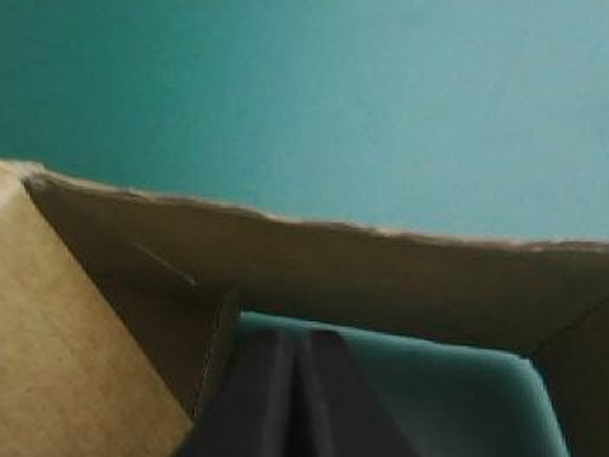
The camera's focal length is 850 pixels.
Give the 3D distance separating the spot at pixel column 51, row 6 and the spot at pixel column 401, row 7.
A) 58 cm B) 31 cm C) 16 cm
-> C) 16 cm
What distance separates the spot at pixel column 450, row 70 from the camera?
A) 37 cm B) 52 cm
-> A) 37 cm
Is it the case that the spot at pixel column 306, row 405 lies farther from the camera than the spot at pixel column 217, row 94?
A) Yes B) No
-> B) No
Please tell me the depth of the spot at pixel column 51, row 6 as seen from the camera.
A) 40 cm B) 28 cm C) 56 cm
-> A) 40 cm
